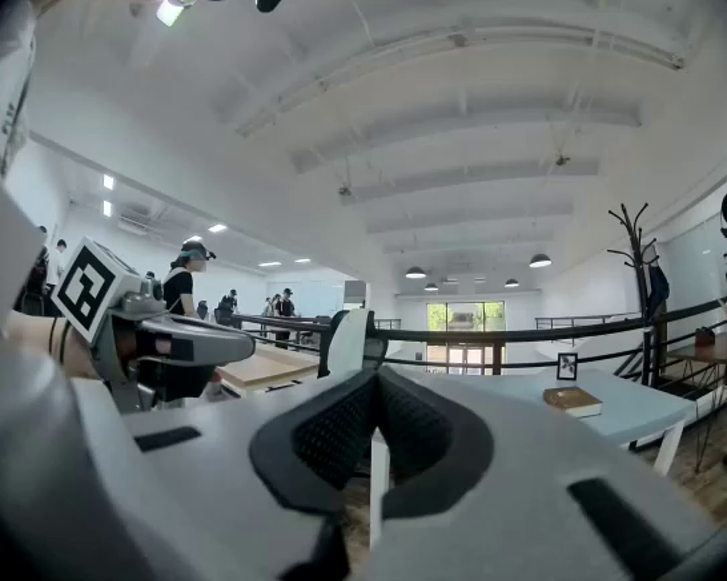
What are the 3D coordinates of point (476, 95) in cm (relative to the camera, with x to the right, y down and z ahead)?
(138.1, -241.5, 157.0)

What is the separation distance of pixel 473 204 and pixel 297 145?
154.19 inches

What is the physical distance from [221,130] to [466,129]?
334.1 centimetres

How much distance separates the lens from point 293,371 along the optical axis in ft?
3.890

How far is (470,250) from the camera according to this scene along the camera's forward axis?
19.693 feet

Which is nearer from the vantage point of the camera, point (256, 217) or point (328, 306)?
point (256, 217)

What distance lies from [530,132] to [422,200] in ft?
8.413

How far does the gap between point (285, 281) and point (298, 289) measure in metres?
0.608

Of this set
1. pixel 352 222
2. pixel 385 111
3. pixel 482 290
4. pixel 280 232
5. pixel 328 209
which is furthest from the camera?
pixel 482 290

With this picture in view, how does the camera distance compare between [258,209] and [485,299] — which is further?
[485,299]

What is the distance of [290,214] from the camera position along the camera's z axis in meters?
3.403

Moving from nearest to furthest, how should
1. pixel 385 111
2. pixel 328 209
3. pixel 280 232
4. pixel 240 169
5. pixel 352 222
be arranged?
1. pixel 385 111
2. pixel 240 169
3. pixel 280 232
4. pixel 328 209
5. pixel 352 222

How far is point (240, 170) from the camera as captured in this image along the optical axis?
235.5 cm

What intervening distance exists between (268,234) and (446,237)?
4667 mm

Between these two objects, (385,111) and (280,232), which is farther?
(280,232)

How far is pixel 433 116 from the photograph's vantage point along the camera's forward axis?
6.713ft

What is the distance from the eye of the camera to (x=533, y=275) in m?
5.646

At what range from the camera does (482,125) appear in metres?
1.838

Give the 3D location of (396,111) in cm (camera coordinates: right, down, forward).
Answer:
(40.5, -238.6, 202.8)

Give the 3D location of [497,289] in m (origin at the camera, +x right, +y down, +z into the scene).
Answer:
(4.767, 0.039, 6.288)

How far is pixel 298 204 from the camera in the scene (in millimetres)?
3479

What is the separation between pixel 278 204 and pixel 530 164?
4.671 m

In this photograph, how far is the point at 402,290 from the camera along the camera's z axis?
7.854 metres
